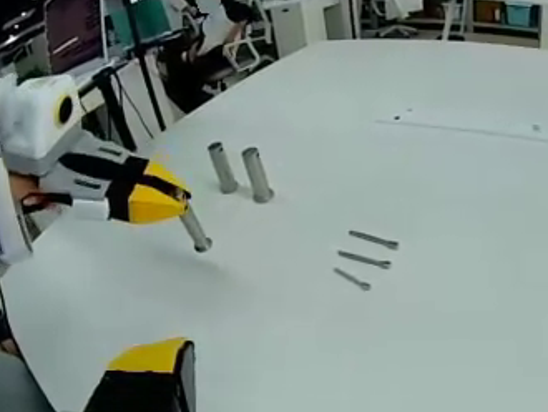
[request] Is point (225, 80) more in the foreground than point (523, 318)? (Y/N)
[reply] N
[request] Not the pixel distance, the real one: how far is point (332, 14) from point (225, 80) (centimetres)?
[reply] 164.4 cm
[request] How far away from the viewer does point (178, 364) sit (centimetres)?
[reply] 6.9 cm
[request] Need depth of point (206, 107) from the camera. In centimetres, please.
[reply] 78.5 cm
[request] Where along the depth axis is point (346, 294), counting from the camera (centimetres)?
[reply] 28.4 cm
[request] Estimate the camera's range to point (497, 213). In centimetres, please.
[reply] 30.2 cm
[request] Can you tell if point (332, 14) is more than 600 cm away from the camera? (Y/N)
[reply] N
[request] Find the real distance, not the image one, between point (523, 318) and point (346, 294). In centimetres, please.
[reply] 14.7 cm
